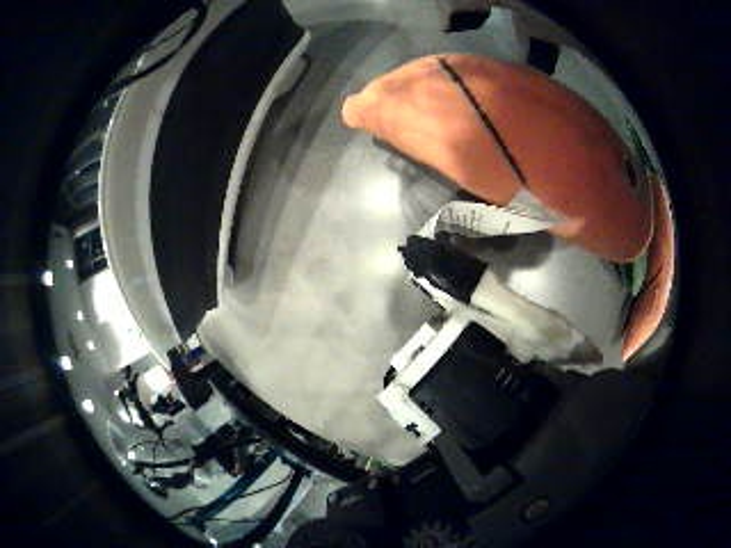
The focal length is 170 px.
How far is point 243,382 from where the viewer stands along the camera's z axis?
31.5 cm

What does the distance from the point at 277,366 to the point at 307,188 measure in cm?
23.0

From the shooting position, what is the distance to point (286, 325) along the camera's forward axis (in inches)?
6.61

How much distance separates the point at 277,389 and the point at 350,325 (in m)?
0.23

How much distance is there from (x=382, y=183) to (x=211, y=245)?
0.15m

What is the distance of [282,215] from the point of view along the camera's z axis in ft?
0.43

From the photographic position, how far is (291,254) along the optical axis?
5.43 inches

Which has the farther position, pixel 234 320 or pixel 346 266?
pixel 234 320

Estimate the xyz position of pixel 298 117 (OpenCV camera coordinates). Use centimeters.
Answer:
(-5.0, -12.0, 10.1)

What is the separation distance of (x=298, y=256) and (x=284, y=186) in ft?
0.19

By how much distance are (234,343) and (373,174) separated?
358 millimetres

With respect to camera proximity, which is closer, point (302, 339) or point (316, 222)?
point (316, 222)

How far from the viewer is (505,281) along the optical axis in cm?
8.0

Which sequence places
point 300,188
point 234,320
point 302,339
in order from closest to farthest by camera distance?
point 300,188 → point 302,339 → point 234,320

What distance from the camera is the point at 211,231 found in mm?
113

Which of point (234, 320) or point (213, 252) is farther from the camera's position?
point (234, 320)

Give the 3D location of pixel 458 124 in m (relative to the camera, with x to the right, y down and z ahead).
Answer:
(0.026, -0.040, 0.034)

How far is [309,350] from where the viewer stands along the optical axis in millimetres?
164

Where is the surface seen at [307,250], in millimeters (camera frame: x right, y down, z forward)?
(-42, -16, 129)

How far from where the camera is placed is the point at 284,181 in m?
0.12

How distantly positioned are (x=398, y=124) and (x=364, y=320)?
118mm

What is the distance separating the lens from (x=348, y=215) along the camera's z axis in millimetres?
109

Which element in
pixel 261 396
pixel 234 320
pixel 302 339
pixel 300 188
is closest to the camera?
pixel 300 188
